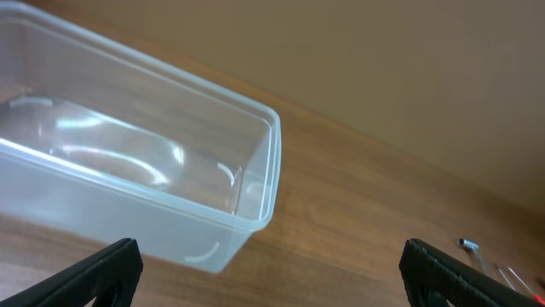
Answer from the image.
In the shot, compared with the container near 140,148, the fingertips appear lower.
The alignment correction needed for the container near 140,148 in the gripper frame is 0.16 m to the left and 0.07 m down.
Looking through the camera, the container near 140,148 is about 0.34 m away.
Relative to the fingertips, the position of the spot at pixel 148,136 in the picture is higher.
